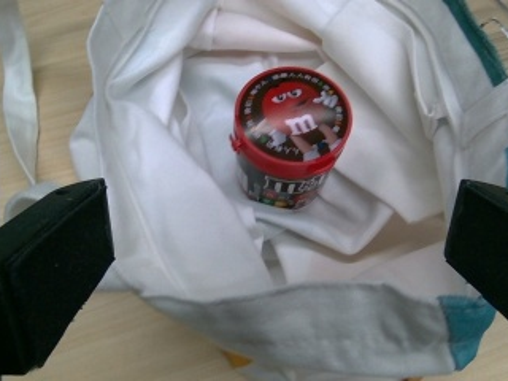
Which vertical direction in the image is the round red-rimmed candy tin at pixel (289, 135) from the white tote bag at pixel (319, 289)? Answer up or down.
up
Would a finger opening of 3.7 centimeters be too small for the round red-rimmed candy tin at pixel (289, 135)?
yes
